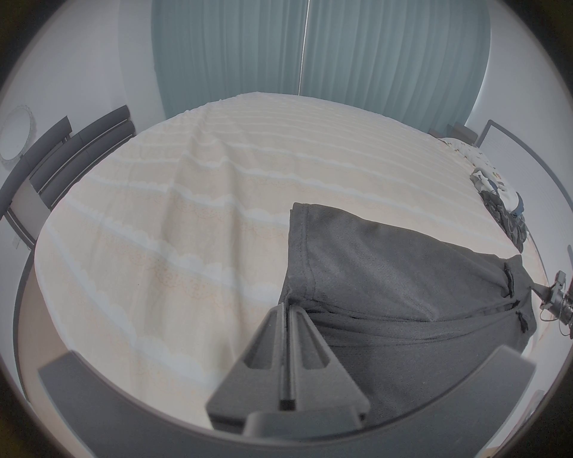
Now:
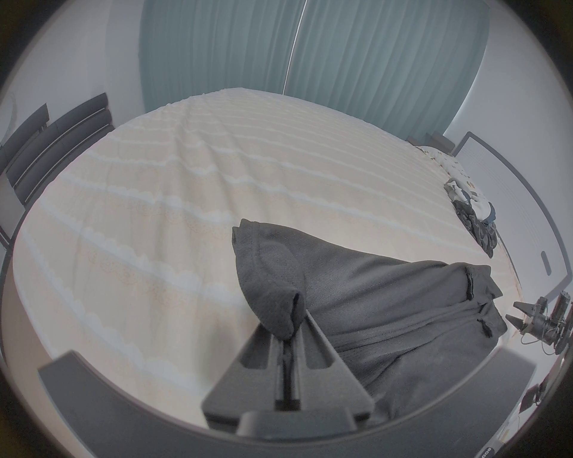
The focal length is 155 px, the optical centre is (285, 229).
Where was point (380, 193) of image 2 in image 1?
[400, 180]
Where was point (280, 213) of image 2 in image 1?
[291, 199]
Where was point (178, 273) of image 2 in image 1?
[184, 253]
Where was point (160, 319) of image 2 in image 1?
[162, 297]
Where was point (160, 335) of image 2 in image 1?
[159, 313]
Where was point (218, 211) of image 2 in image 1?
[228, 197]
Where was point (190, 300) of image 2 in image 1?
[192, 279]
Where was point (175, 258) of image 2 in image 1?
[183, 240]
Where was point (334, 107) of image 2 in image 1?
[351, 104]
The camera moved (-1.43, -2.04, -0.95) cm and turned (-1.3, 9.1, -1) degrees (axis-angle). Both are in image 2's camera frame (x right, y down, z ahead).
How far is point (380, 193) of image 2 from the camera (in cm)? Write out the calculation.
Same point in image 1: (400, 180)
Lens distortion: too large to triangulate
Depth ≈ 28.0 cm
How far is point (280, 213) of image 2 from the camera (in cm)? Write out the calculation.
Same point in image 1: (291, 199)
Lens distortion: small
With the camera's turn undone = (291, 199) rotated by (1.3, -9.1, 1) degrees = (267, 195)
Shift in y = 195 - 213 = -18 px
Pixels from centre = 195 - 229 = -34 px
Depth = (focal length * move down - pixels from centre * move ahead) / shift = (155 * (-2.04) - (-34) * (-0.95)) / (-18) = (-316.2 - 32.3) / (-18) = -348.5 / (-18) = 19.4 cm
